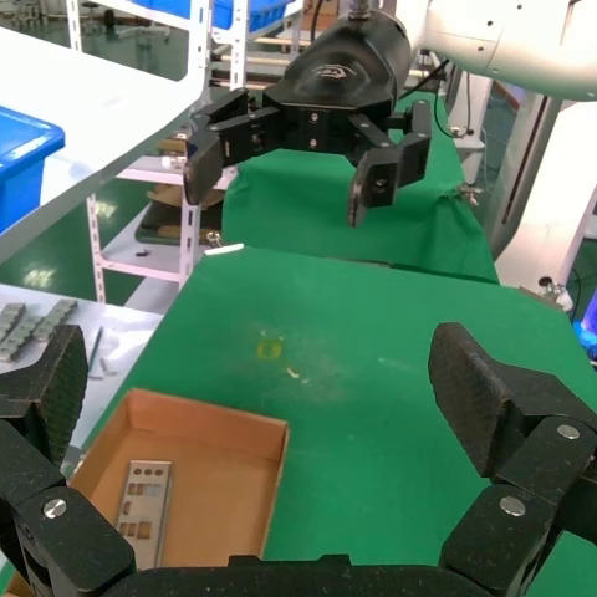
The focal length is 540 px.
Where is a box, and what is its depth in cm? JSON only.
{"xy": [223, 444], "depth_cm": 59.4}
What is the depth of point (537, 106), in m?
1.624
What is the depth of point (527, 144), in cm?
168.1
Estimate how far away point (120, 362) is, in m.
0.882
